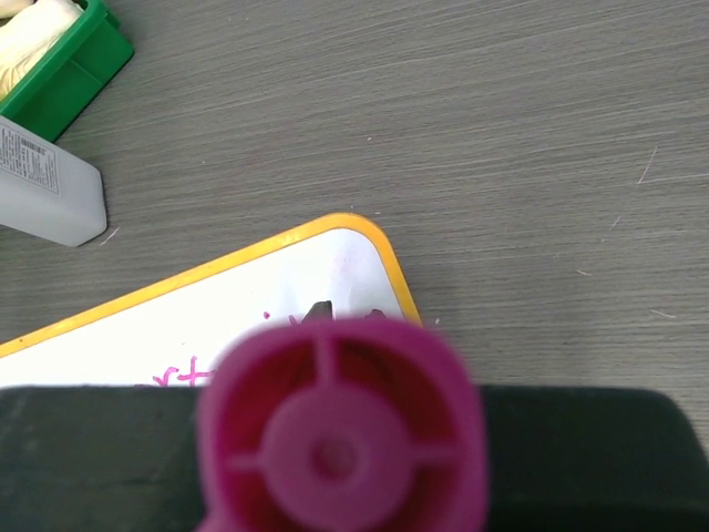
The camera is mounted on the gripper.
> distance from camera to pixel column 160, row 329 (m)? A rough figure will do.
0.19 m
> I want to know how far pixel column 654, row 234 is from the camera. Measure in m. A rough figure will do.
0.26 m
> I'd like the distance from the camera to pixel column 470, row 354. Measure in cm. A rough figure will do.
27 cm
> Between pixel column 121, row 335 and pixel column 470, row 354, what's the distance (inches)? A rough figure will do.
8 in
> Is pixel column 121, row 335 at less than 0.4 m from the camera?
yes
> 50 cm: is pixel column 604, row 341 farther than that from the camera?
no
